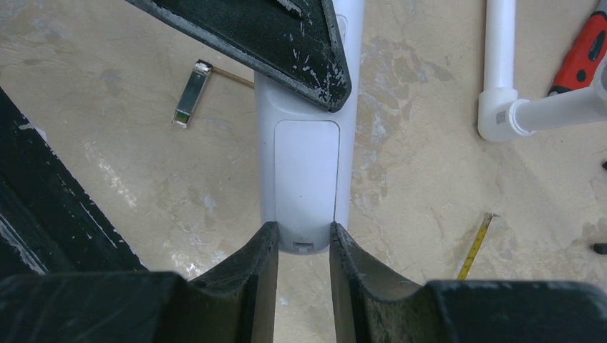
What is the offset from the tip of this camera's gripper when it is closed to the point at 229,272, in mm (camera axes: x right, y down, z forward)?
(-19, 0, -66)

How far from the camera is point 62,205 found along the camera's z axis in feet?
0.822

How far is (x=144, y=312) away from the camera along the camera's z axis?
31 millimetres

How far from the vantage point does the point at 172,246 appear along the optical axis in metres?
0.263

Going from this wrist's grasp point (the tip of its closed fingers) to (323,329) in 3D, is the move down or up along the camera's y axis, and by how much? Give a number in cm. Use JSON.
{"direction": "down", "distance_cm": 11.5}

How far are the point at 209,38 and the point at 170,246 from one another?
21.2 centimetres

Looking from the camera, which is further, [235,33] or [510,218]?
[510,218]

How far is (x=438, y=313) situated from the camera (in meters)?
0.033

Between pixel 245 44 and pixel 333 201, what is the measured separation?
7.3cm

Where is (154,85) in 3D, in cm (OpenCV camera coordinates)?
(-13.2, -7.8, 26.5)

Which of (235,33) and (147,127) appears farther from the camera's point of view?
(147,127)

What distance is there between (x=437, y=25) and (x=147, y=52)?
278mm

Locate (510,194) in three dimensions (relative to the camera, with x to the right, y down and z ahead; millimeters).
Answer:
(210, 20, 322)

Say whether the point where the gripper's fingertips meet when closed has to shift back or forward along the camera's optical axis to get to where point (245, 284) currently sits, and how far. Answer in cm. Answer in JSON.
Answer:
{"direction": "back", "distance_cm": 7.6}

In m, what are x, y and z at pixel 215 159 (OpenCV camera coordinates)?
(-0.082, -0.014, 0.271)

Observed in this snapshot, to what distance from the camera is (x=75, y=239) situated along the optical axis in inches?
9.90

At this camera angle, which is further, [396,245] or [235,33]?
[396,245]

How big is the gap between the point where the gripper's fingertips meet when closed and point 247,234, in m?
0.139

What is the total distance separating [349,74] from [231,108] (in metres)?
0.180

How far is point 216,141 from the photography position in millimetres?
272

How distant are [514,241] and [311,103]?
0.304 m

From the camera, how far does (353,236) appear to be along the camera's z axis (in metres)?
0.291

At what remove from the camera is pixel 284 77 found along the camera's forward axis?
112mm

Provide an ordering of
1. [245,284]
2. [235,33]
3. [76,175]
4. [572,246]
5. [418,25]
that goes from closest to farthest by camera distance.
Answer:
[245,284] → [235,33] → [76,175] → [418,25] → [572,246]

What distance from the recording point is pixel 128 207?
25.7cm

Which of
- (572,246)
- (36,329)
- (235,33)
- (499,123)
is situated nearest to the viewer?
(36,329)

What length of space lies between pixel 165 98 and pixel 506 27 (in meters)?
0.326
